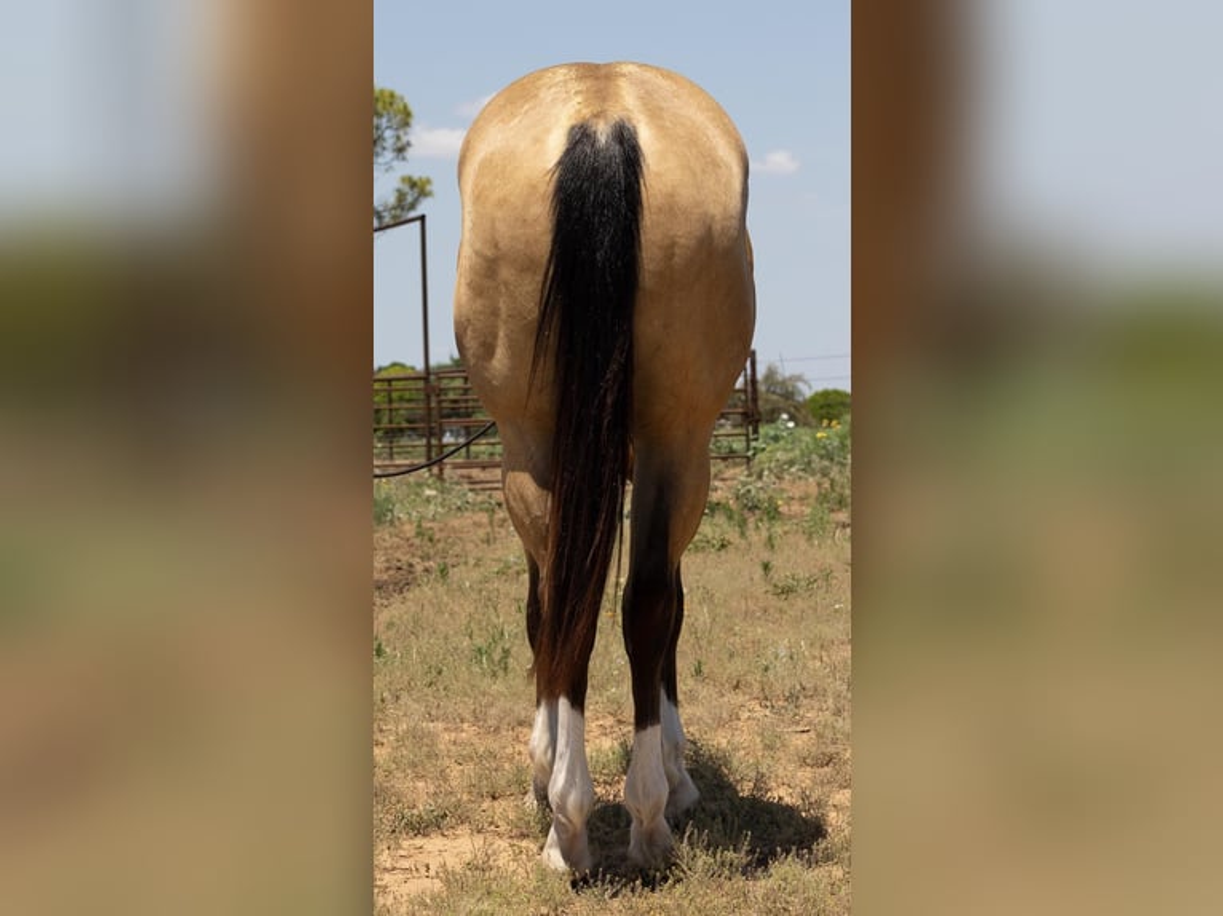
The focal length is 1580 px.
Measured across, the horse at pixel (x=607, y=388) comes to 0.48 m.
